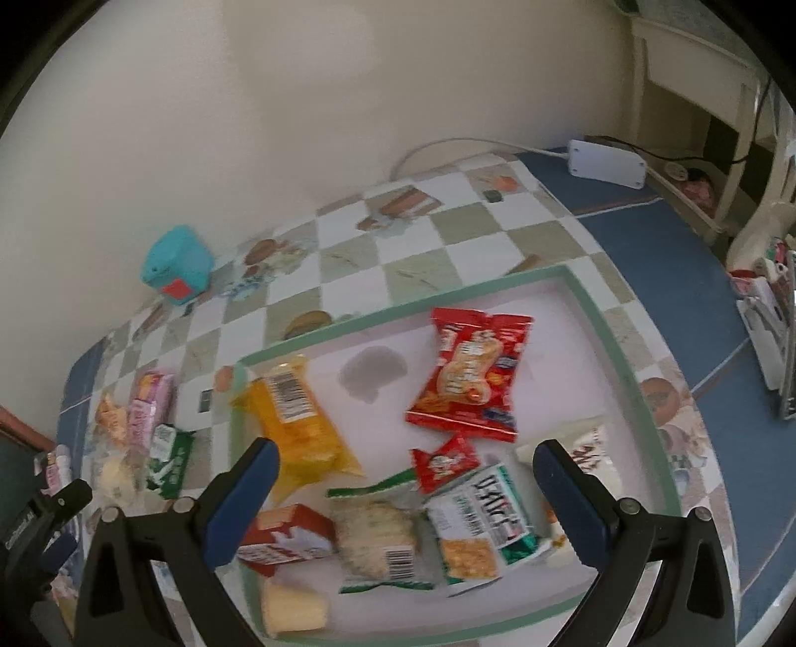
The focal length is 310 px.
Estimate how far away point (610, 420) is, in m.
0.178
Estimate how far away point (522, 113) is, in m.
0.313
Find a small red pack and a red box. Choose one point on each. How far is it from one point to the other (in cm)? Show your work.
Small red pack: at (442, 460), depth ~ 17.5 cm
Red box: at (283, 537), depth ~ 14.7 cm
Offset across the image ~ 10.4 cm
Depth offset = 17.5 - 14.7 = 2.8 cm
Total distance = sqrt(offset across the image**2 + depth offset**2) = sqrt(10.4**2 + 2.8**2) = 10.8 cm
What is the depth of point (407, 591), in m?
0.152
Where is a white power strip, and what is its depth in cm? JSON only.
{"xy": [606, 162], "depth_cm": 28.9}
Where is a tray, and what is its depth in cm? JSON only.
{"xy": [587, 309], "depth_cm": 20.4}
